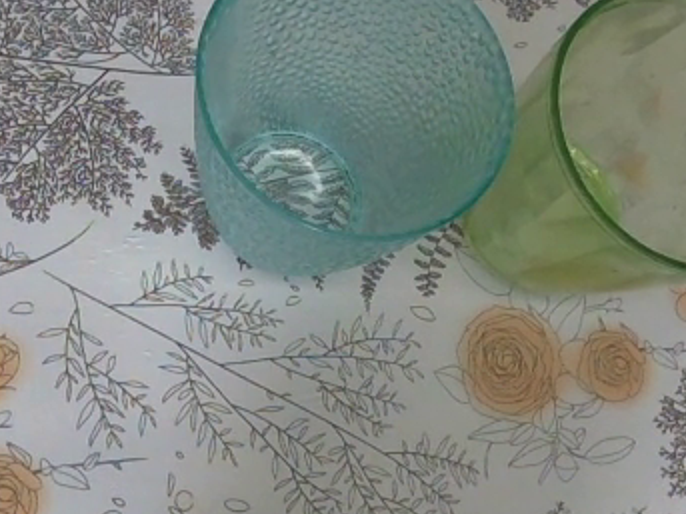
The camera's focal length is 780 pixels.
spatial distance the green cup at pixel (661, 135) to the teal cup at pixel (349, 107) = 4.2 inches.
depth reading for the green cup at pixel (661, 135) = 10.4 inches.
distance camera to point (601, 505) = 10.9 inches.
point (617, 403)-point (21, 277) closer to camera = Point (21, 277).
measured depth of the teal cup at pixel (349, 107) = 10.0 inches.
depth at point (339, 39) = 8.9 inches.
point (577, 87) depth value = 9.8 inches.
